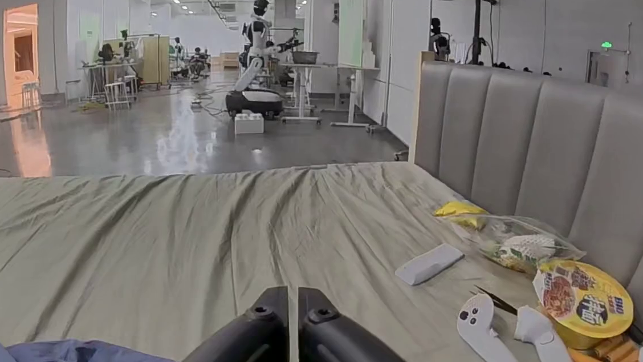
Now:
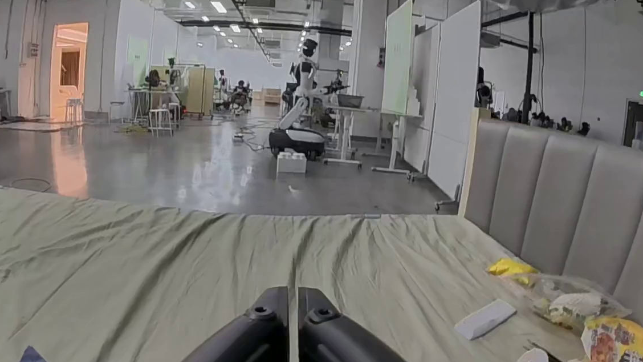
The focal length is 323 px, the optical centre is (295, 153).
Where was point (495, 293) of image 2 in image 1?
[441, 237]
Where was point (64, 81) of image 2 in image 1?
[19, 67]
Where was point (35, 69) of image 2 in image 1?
out of view
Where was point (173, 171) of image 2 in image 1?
[135, 143]
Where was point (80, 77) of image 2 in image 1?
[35, 61]
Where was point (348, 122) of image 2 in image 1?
[304, 79]
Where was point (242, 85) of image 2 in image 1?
[199, 51]
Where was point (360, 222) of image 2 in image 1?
[304, 173]
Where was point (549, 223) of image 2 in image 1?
[497, 163]
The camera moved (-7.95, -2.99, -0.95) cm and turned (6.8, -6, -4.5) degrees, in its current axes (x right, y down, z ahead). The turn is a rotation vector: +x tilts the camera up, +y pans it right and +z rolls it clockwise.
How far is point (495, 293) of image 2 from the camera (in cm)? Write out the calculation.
In image 1: (441, 237)
Lens distortion: too large to triangulate
Depth by eye ≈ 57.5 cm
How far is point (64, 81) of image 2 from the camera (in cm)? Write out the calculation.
In image 1: (19, 67)
Lens distortion: too large to triangulate
Depth by eye ≈ 629.1 cm
